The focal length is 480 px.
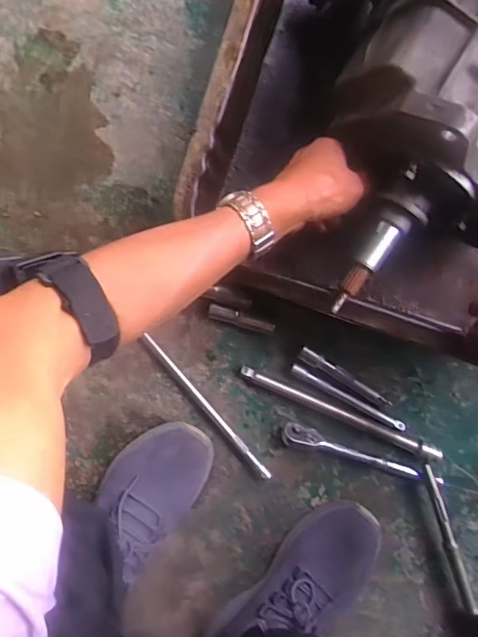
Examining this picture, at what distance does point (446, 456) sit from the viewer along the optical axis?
578 millimetres

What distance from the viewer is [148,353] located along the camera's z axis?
57.8cm

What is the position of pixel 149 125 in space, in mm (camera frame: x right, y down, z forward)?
(-105, -227, 561)

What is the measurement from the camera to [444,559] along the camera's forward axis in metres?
0.567

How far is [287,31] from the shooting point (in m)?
0.525

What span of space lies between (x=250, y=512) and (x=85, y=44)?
0.590m

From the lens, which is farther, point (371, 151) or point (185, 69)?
point (185, 69)

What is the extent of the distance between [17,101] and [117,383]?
0.353 m

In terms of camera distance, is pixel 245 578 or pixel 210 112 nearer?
pixel 210 112

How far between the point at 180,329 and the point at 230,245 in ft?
0.829

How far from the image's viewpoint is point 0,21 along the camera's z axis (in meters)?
0.548

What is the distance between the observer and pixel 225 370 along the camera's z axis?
576 millimetres

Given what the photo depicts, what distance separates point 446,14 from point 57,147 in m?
0.427

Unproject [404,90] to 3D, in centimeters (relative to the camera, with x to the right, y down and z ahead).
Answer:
(12.3, -17.0, 35.7)

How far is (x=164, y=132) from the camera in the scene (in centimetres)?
56.4

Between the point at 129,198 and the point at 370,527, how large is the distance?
478mm

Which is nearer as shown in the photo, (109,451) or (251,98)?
(251,98)

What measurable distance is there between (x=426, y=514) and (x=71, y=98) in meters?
0.646

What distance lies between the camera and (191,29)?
0.547 m

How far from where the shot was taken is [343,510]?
559 mm

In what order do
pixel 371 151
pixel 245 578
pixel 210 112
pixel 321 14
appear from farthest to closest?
1. pixel 245 578
2. pixel 321 14
3. pixel 210 112
4. pixel 371 151

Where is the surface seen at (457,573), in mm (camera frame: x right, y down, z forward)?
(256, 299, 562)

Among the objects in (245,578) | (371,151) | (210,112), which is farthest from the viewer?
(245,578)
